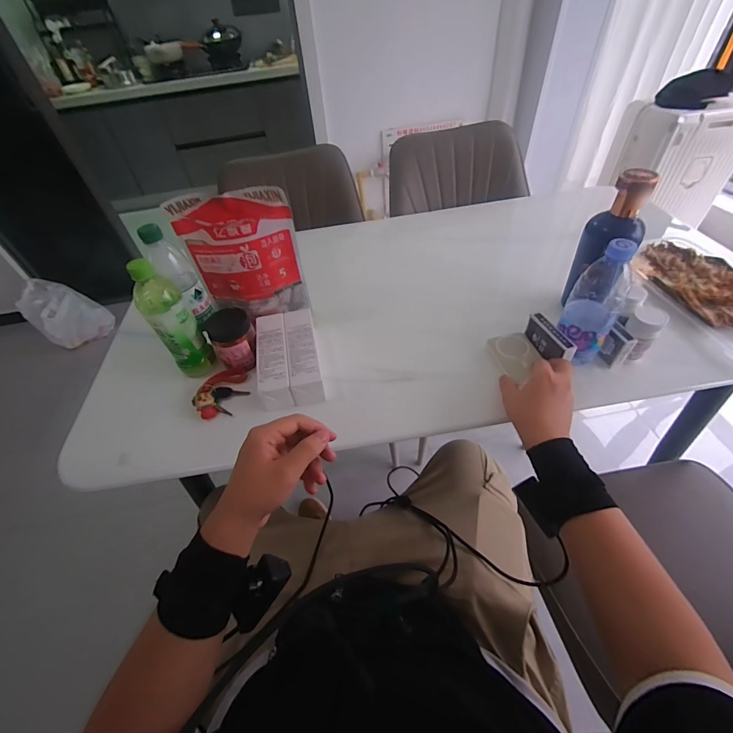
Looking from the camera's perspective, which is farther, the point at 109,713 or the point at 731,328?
the point at 731,328

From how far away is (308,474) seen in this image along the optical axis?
1.248 ft

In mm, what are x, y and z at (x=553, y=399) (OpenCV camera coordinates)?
(245, 44, 474)

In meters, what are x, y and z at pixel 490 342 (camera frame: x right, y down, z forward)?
(0.214, -0.041, 0.627)

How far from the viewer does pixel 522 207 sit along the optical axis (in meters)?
2.012

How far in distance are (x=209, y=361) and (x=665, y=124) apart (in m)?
2.205

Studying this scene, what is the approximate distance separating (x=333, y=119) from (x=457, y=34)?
65.6 centimetres

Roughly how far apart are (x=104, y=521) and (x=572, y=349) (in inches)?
79.66

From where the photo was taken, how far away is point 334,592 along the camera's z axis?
445mm

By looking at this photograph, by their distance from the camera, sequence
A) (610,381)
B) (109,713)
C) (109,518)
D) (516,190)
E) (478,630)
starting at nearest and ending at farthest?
(109,713) → (478,630) → (610,381) → (516,190) → (109,518)

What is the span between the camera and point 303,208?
3.401ft

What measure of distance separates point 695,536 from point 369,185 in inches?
73.13

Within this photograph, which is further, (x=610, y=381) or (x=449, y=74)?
(x=449, y=74)

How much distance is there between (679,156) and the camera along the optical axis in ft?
5.787

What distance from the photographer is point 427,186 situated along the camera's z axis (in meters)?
1.051

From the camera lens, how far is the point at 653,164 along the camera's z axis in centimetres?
175.8

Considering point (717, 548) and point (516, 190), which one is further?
point (516, 190)

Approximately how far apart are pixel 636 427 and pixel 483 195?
1.223 m

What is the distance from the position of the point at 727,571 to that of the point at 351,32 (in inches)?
83.75

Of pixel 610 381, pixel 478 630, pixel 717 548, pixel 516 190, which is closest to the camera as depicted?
pixel 478 630

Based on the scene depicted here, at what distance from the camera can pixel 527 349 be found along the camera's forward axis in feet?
1.972

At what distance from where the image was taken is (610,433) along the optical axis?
170.4 centimetres

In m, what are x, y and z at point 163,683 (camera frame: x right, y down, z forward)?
(-0.181, 0.282, 0.311)
